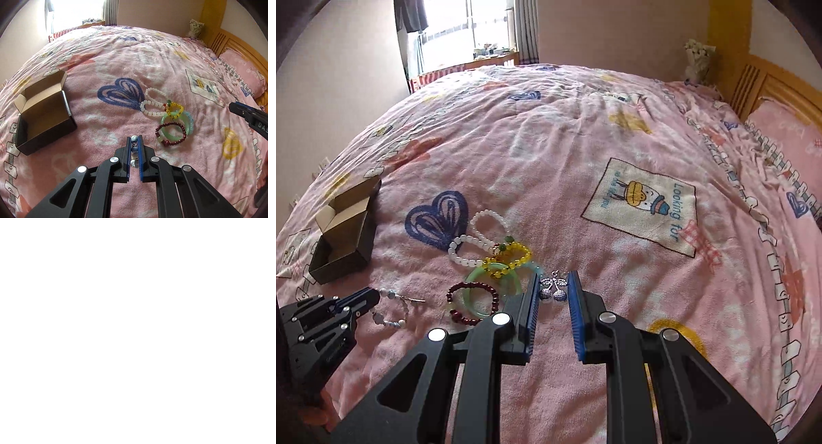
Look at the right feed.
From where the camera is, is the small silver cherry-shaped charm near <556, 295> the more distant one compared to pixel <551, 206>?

no

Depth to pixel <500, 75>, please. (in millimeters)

Depth: 869 millimeters.

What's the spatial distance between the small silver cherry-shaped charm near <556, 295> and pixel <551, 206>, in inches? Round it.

That's roughly 8 inches.

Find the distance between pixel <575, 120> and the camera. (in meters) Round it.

Maybe 0.51 meters.

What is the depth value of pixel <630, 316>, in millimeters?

I'd say 210 millimeters.

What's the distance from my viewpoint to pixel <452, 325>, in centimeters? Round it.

Its depth is about 21 centimeters.

